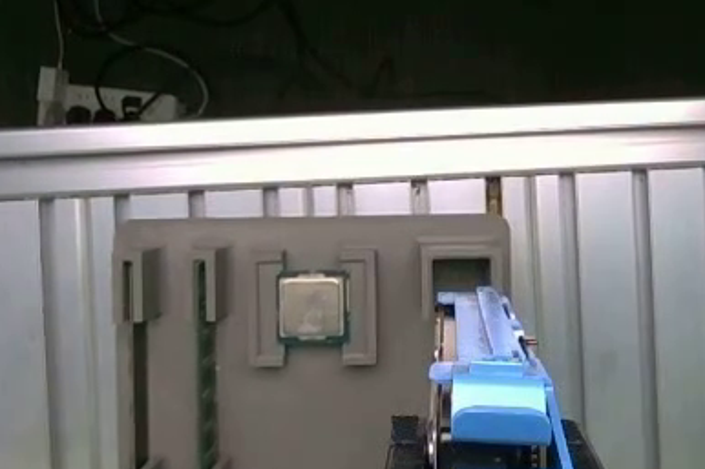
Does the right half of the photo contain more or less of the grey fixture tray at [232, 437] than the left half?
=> Less.
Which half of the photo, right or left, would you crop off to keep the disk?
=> Left.
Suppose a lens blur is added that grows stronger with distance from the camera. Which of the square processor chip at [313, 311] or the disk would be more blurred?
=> The square processor chip.
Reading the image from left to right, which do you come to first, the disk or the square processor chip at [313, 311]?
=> The square processor chip.
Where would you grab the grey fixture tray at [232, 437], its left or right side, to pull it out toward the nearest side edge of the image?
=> Left.
